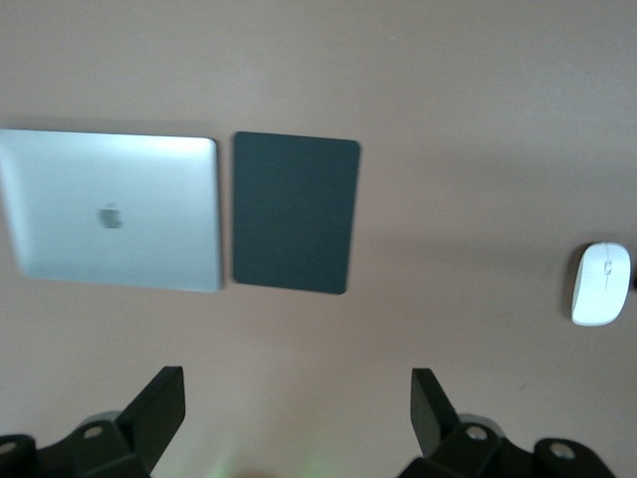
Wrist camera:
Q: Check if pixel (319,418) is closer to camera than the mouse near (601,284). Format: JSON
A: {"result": false}
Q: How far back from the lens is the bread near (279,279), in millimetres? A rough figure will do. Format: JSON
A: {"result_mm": null}
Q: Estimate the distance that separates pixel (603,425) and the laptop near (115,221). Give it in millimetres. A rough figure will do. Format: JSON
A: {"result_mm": 764}
